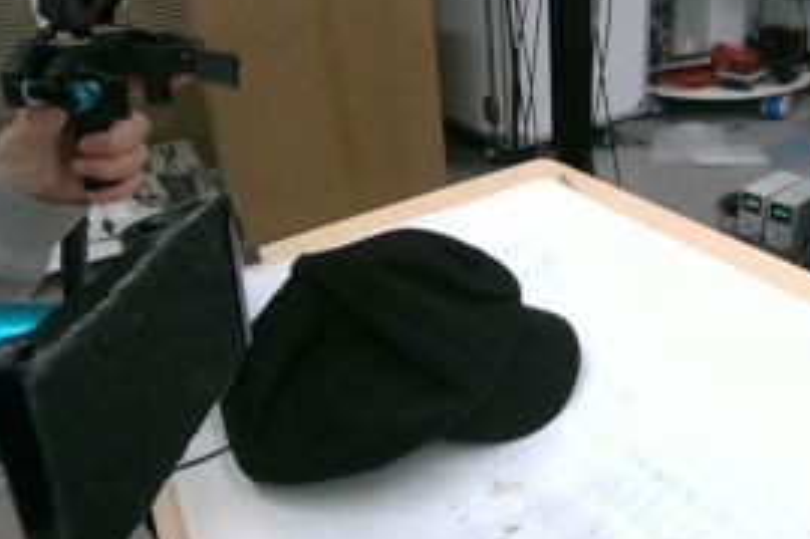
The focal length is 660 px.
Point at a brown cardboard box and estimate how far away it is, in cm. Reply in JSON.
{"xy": [320, 10], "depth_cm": 213.8}
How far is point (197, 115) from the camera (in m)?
2.674
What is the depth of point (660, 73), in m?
3.626
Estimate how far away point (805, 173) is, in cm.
275.4
